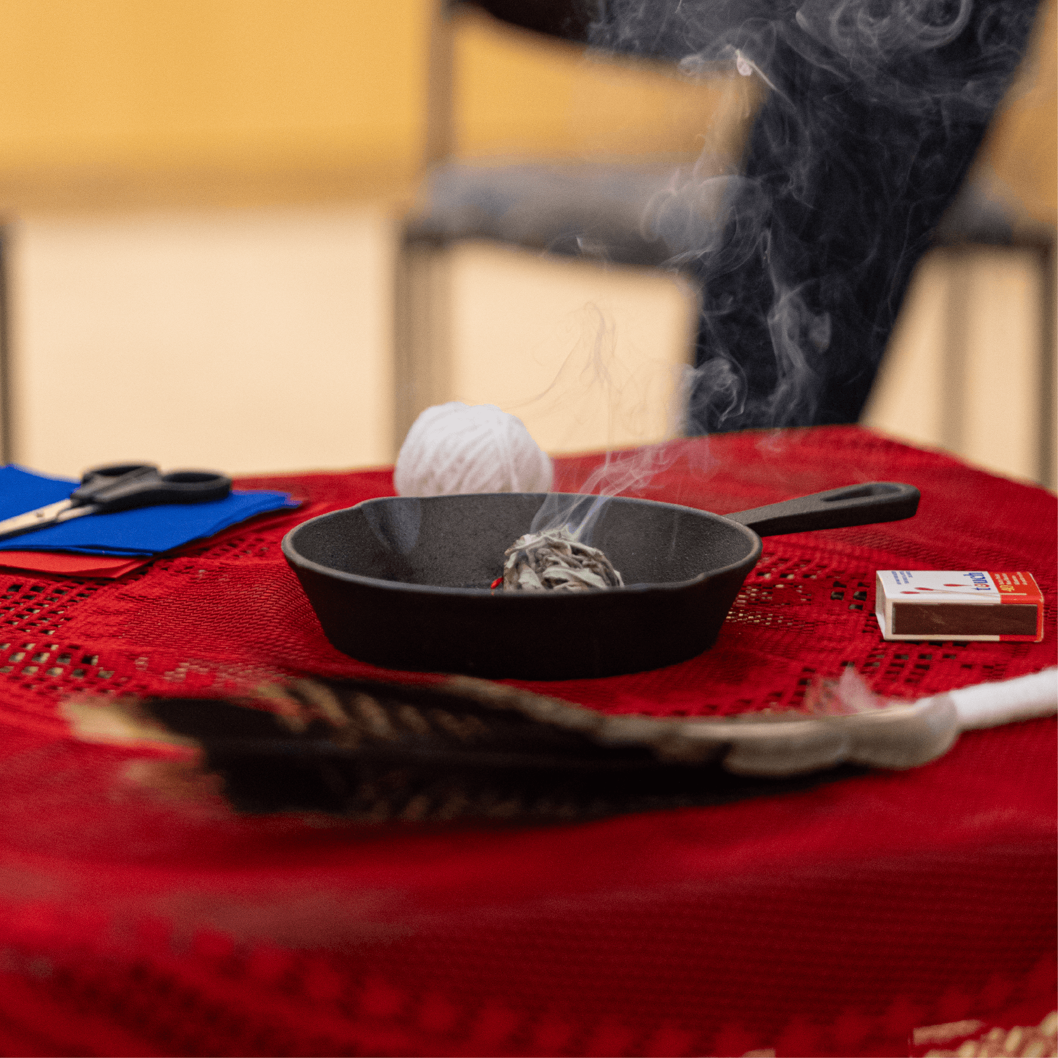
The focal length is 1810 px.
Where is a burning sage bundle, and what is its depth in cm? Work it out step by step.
Position in the image: (556, 564)
Endpoints: (507, 560), (620, 575)
Span in the image = sqrt((620 - 507)**2 + (575 - 560)**2) = 114 px
Real span ~ 4.0 cm
Depth = focal length * real span / span in the image = 1810 * 4.0 / 114 = 63.5 cm
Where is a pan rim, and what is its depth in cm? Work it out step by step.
Position in the image: (522, 598)
Endpoints: (285, 556), (759, 556)
Span in the image = 759 - 285 = 474 px
Real span ~ 15.1 cm
Depth = focal length * real span / span in the image = 1810 * 15.1 / 474 = 57.7 cm
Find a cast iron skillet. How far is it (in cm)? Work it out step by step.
Position in the image: (542, 635)
Endpoints: (309, 598), (912, 513)
Span in the image = sqrt((912 - 309)**2 + (598 - 513)**2) = 609 px
Real span ~ 20.5 cm
Depth = focal length * real span / span in the image = 1810 * 20.5 / 609 = 60.9 cm
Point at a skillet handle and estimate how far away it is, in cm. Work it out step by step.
Position in the image: (834, 509)
Endpoints: (724, 515), (918, 496)
Span in the image = sqrt((918 - 724)**2 + (515 - 496)**2) = 195 px
Real span ~ 7.3 cm
Depth = focal length * real span / span in the image = 1810 * 7.3 / 195 = 67.8 cm
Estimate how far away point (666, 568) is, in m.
0.678
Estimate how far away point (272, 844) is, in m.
0.508
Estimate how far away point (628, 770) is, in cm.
52.0
